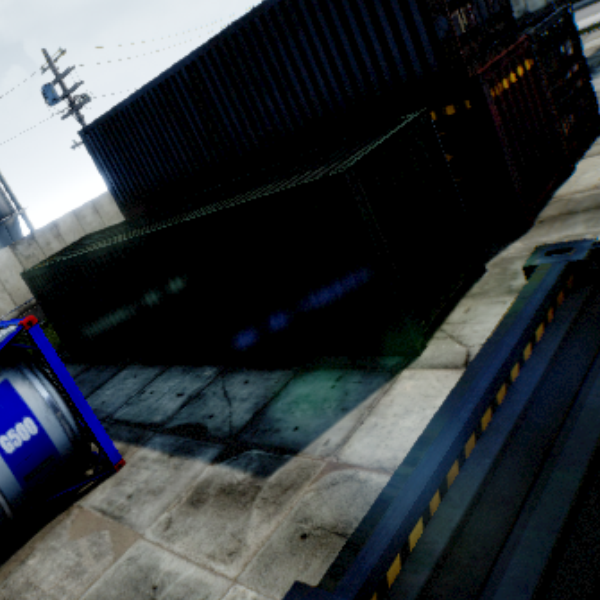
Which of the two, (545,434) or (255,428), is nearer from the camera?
(545,434)

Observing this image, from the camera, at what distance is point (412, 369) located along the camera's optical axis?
342 inches

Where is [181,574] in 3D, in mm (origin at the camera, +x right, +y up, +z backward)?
(-1424, -3244, -6570)

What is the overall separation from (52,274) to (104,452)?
24.6 ft

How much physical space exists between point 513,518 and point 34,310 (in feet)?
85.7

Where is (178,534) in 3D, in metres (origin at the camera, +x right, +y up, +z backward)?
(-1.62, -3.07, -7.25)

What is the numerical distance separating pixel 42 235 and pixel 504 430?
87.1 feet

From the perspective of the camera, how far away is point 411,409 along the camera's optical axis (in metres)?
7.84

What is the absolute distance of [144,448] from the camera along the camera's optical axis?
9723 mm

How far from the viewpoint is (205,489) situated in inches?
312

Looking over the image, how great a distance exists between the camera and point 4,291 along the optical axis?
2378cm

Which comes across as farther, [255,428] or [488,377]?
[255,428]

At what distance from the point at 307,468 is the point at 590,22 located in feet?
105

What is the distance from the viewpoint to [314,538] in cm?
635

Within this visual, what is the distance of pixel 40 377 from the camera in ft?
28.1

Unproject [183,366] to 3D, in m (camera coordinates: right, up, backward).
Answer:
(-2.65, -1.49, -12.46)

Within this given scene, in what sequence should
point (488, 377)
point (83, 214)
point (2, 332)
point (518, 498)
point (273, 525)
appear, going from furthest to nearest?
point (83, 214)
point (2, 332)
point (273, 525)
point (488, 377)
point (518, 498)

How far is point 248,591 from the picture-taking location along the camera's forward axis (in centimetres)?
598

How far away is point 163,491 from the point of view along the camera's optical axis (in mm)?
8273

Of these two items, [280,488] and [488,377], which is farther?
[280,488]

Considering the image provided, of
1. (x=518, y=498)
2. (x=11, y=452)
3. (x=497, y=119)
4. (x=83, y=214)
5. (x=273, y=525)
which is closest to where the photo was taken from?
(x=518, y=498)

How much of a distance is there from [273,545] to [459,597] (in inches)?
201

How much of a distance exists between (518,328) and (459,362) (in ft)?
19.1
